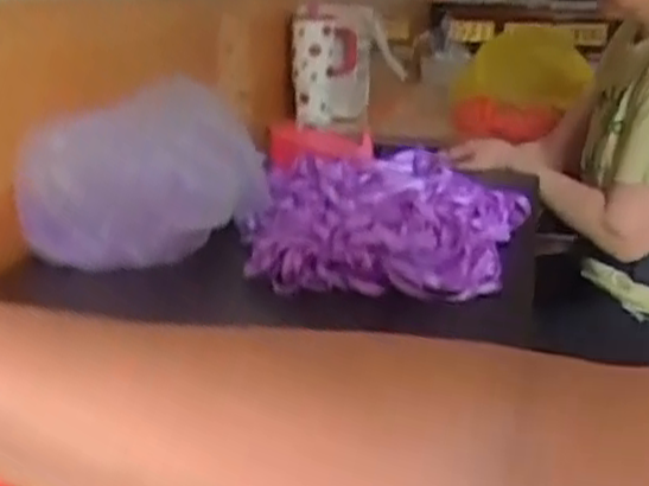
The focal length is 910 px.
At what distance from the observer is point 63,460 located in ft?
0.94

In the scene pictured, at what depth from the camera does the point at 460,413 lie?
1.039 ft

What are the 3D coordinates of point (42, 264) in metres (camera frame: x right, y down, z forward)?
(-0.274, 0.021, 0.886)

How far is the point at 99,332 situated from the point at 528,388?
152 millimetres

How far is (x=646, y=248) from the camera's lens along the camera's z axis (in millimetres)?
1339

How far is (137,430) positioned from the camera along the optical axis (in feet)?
0.94

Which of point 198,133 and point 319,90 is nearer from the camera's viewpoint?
point 198,133

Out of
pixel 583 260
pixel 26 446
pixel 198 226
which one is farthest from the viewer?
pixel 583 260

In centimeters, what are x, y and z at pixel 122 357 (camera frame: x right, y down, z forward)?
(-6.5, 3.7, 29.6)

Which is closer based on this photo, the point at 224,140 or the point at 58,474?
the point at 58,474

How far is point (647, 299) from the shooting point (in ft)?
4.28

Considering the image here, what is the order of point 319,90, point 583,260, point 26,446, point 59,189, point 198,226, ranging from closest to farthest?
1. point 26,446
2. point 59,189
3. point 198,226
4. point 583,260
5. point 319,90

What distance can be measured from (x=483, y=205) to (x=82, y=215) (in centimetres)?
40.7

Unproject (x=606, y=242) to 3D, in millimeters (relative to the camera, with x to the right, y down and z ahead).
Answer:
(417, -1, 1332)

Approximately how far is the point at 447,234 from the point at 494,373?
57.3 cm

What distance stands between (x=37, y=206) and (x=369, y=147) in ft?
1.82

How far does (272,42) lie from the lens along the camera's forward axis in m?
1.60

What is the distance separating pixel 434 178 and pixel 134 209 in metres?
0.32

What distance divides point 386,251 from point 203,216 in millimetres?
195

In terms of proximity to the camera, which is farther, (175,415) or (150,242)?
(150,242)

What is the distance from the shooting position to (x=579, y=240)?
134.2 centimetres

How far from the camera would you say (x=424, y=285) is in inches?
31.97

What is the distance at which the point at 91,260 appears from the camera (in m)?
0.87
